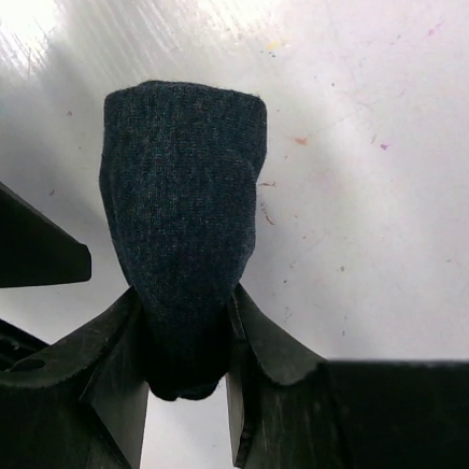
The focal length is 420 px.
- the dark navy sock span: 8.4 centimeters
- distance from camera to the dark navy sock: 10.3 centimeters
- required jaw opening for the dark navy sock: 3.8 centimeters
